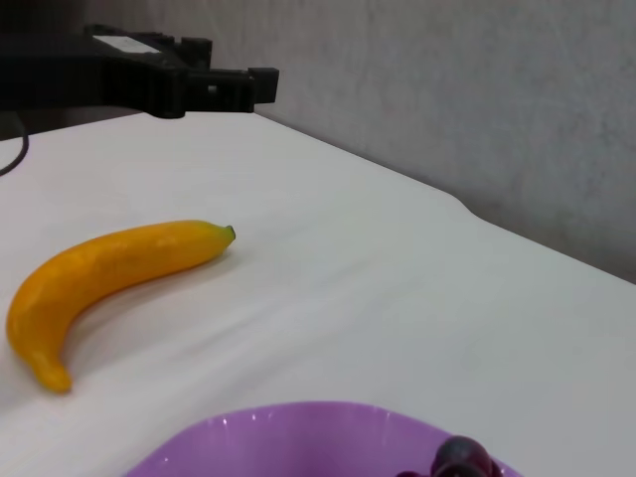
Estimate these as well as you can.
Q: Give me the depth of the banana seen at (110,269).
A) 202 mm
B) 428 mm
C) 911 mm
D) 1936 mm
A: B
Q: the depth at the surface at (225,336)?
A) 409 mm
B) 292 mm
C) 574 mm
A: A
Q: Can you tell how far the surface at (519,365) is from the camera?
A) 409 mm
B) 685 mm
A: A
Q: Determine whether the surface at (448,240) is positioned at a distance of less than 800 mm from the camera.
A) No
B) Yes
A: B
Q: How far is the surface at (272,270) from where the picture was taken?
A) 896 mm
B) 3059 mm
C) 1655 mm
D) 485 mm
A: D
Q: Calculate the distance from the surface at (272,270) to the banana seen at (110,269).
A) 123 mm
B) 60 mm
A: A
